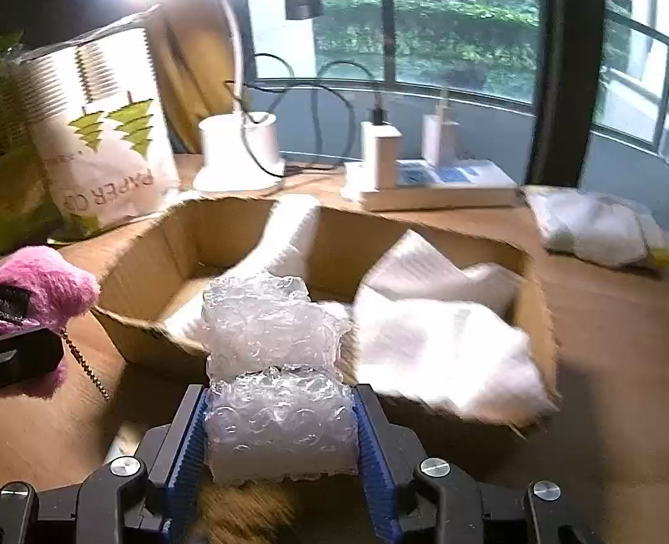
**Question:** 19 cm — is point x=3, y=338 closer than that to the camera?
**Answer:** Yep

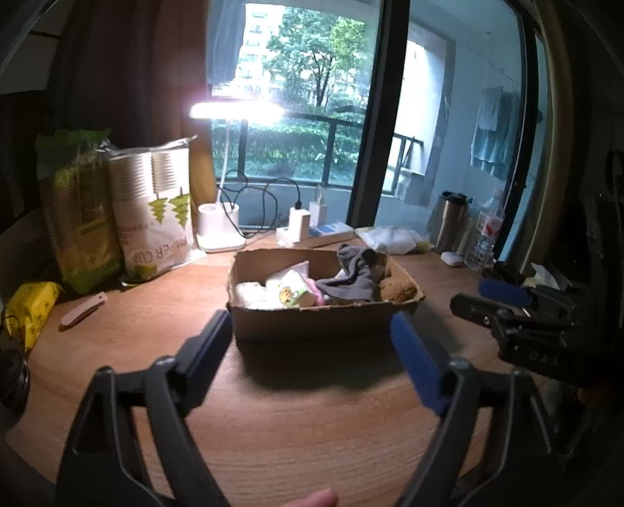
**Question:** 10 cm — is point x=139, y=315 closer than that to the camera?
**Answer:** Nope

